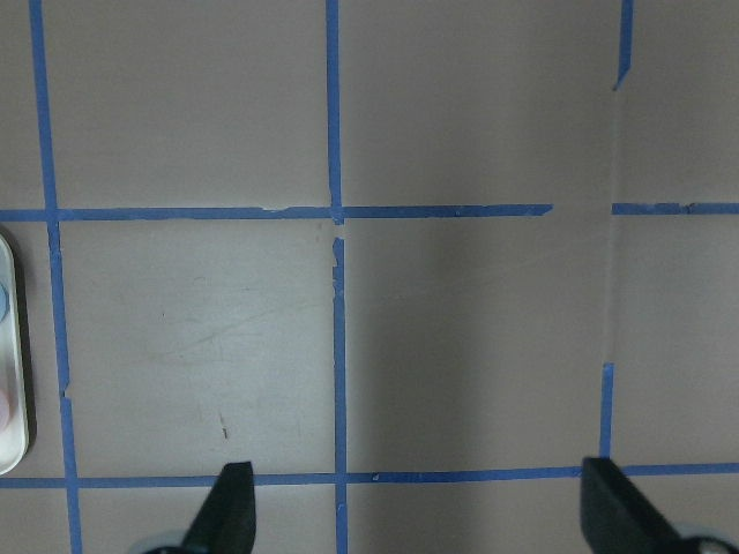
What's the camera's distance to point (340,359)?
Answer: 475 millimetres.
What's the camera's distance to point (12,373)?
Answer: 464 millimetres.
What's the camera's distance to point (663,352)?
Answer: 482 millimetres.
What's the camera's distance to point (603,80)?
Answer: 452 millimetres.
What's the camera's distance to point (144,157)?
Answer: 450 millimetres.
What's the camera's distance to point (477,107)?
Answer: 452 millimetres.
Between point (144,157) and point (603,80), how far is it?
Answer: 393 millimetres.
